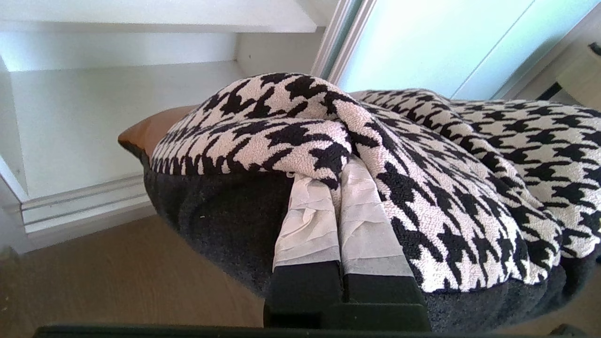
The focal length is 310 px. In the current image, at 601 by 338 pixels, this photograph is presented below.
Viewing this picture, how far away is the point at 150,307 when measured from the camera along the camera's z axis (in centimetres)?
76.6

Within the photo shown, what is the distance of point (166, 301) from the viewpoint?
0.785 metres

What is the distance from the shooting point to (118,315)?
2.404 feet

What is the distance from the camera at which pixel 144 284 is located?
79.0 cm
